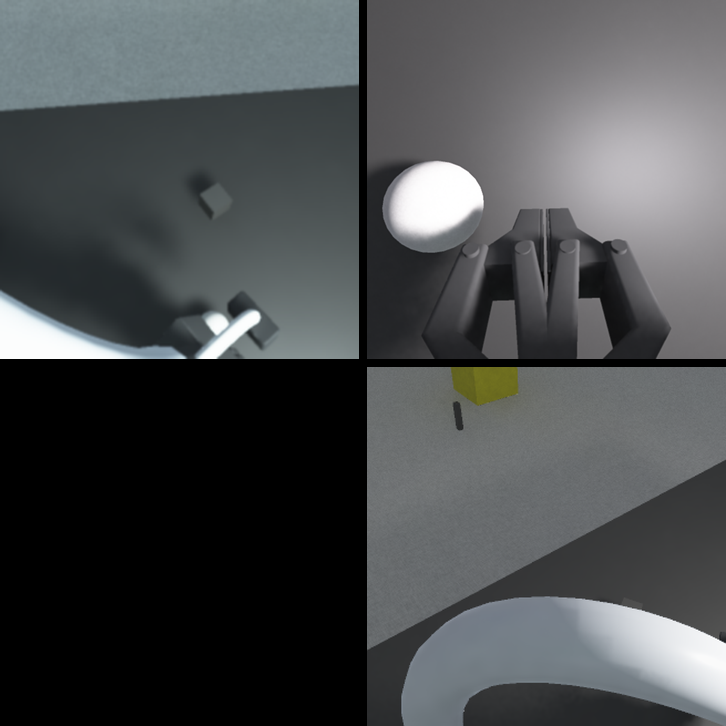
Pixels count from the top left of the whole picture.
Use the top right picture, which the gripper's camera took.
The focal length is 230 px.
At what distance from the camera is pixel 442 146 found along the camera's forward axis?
131mm

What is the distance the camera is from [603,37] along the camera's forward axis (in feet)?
0.50

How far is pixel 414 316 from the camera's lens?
0.13 m

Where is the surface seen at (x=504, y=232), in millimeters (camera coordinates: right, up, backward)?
(-25, -32, -141)

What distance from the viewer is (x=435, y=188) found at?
94mm

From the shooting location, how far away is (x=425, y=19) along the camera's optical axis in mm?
126

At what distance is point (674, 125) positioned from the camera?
0.550ft

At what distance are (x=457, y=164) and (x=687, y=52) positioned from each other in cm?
17.7

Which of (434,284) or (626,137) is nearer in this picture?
(434,284)

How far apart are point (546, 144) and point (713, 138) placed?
13.1cm

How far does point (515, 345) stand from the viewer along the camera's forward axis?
14.5 cm

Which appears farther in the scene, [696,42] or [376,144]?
[696,42]

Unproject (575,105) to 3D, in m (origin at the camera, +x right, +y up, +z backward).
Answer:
(0.018, 0.047, -0.149)

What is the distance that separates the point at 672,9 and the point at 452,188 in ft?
0.62

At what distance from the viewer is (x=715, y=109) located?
6.92 inches

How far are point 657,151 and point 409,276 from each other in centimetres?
17.5

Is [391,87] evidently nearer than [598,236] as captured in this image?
Yes
